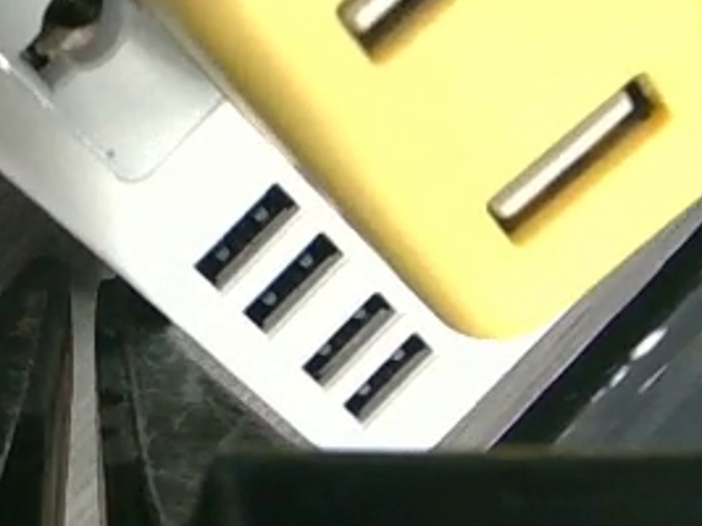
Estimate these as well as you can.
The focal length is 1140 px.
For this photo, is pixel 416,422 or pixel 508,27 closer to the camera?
Pixel 508,27
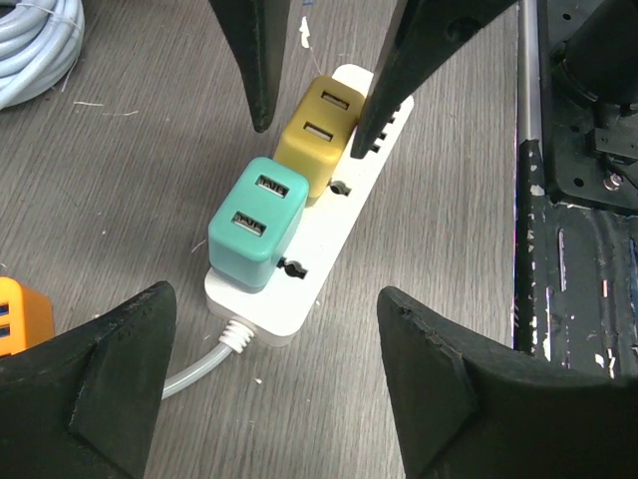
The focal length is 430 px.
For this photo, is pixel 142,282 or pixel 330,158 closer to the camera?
Pixel 330,158
